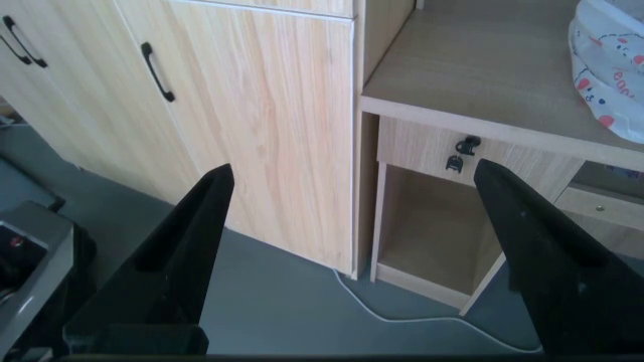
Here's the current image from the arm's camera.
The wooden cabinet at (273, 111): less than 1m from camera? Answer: yes
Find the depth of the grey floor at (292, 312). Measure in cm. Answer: 95.3cm
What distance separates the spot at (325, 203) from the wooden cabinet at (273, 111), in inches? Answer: 9.5in
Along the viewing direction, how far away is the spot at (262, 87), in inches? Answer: 21.8in
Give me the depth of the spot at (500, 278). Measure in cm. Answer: 99.4cm
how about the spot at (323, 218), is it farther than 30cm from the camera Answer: yes
